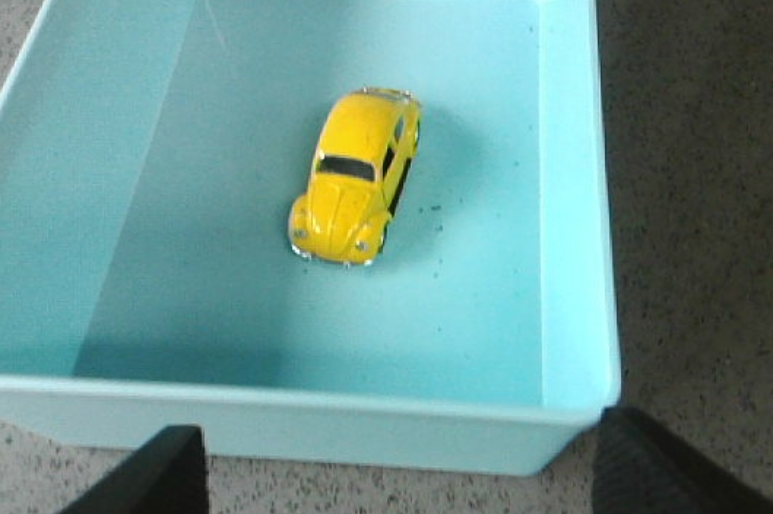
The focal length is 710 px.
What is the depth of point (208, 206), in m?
0.378
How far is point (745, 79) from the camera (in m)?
0.414
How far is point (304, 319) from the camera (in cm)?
34.3
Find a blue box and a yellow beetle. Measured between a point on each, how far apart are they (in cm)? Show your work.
Blue box: at (135, 297), depth ≈ 35.0 cm
Yellow beetle: at (366, 151), depth ≈ 34.0 cm
Gap across the image ≈ 13.3 cm
Depth gap = 35.0 − 34.0 = 1.0 cm
Distance = √(gap across the image² + depth gap²) = √(13.3² + 1.0²) = 13.3 cm
